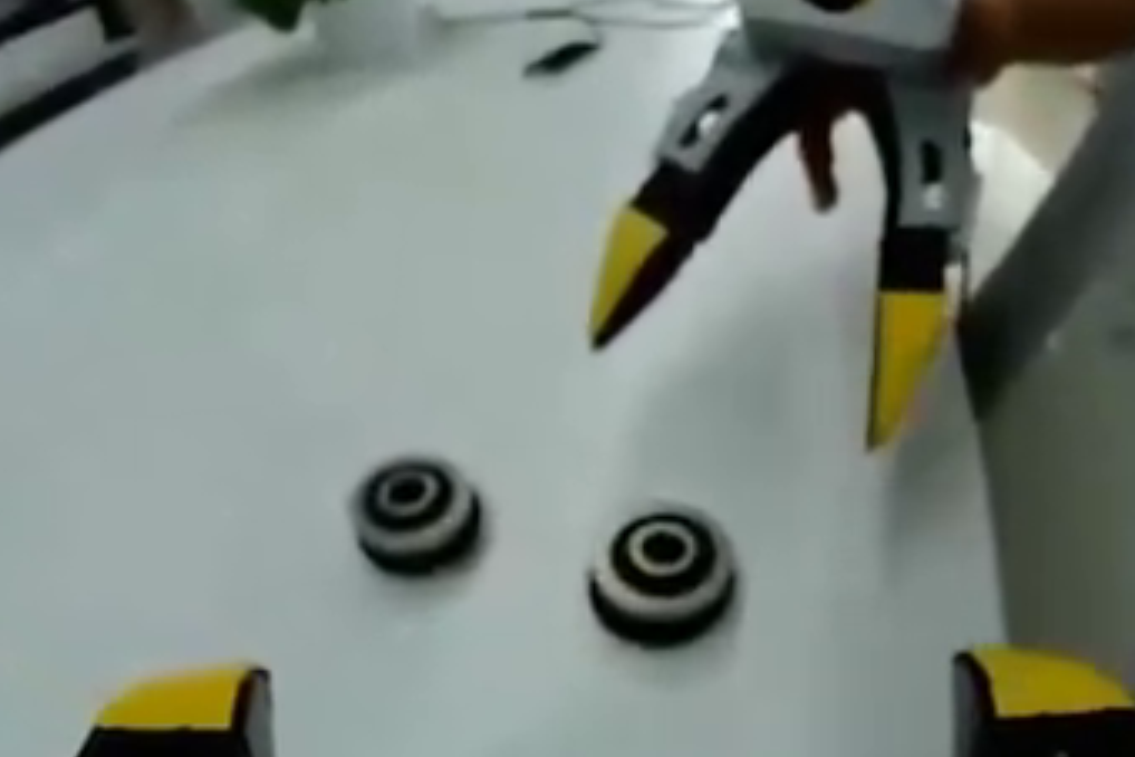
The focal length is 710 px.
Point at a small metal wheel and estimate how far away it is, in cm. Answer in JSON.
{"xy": [664, 571], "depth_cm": 19.6}
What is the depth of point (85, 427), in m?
0.279
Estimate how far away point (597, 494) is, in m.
0.246
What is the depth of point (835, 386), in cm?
28.6
